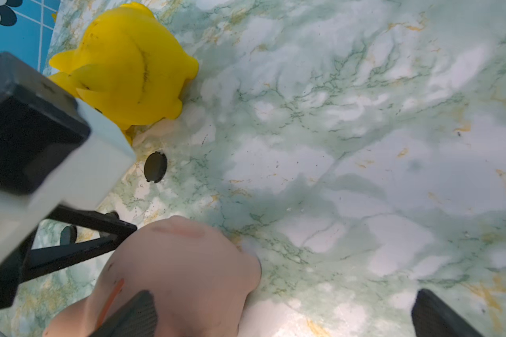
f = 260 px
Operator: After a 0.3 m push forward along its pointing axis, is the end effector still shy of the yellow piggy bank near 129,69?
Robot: Nope.
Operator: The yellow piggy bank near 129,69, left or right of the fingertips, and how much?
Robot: Left 0.141 m.
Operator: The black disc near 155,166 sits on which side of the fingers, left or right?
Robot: Left.
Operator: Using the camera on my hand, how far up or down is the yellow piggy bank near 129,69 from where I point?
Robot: Up 0.044 m.
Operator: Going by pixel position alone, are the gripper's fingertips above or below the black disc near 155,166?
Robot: Below.
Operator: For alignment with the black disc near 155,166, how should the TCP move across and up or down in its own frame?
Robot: Left 0.142 m, then down 0.061 m.
